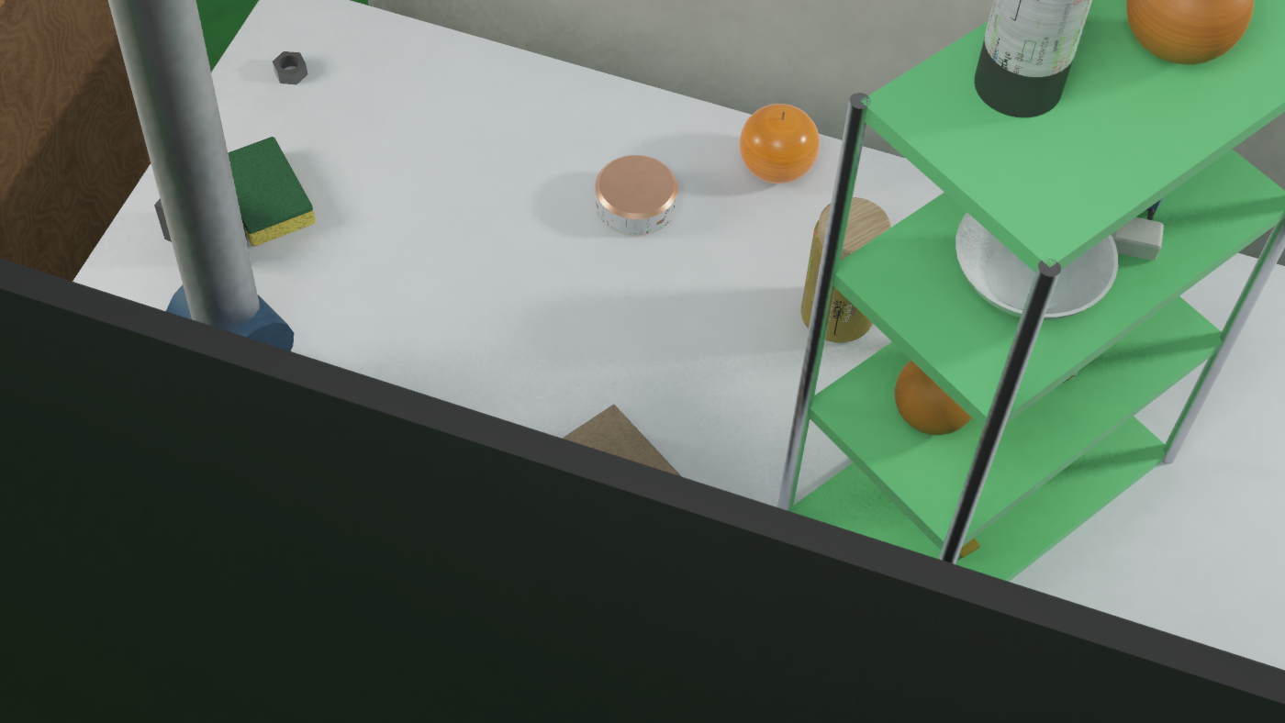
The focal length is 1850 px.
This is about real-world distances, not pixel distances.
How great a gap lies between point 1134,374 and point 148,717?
3.079 feet

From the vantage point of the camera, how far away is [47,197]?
209.6 cm

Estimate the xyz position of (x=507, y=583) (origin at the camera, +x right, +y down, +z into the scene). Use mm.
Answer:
(-88, 144, 1205)

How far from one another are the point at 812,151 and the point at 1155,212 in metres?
0.530

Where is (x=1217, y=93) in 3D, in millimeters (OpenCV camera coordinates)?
(391, -182, 1258)

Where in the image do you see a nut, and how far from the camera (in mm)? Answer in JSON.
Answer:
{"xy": [289, 61], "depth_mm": 2018}

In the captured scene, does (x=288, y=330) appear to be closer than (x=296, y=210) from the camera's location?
Yes

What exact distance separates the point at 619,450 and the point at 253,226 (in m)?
0.457

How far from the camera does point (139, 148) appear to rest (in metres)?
2.277

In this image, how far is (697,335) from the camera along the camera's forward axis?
1839 millimetres

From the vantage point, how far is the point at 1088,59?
1.272 metres

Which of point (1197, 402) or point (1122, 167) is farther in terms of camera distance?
point (1197, 402)

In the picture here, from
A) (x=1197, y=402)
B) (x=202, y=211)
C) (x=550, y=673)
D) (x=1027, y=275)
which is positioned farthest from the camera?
(x=1197, y=402)

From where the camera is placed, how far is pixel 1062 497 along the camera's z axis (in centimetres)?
173.0

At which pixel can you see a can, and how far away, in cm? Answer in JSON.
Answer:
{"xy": [635, 194], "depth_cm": 189.2}

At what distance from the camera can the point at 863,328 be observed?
1825 millimetres

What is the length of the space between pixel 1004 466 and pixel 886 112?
0.407m

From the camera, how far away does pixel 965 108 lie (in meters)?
1.243

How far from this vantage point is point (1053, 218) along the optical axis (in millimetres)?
1193
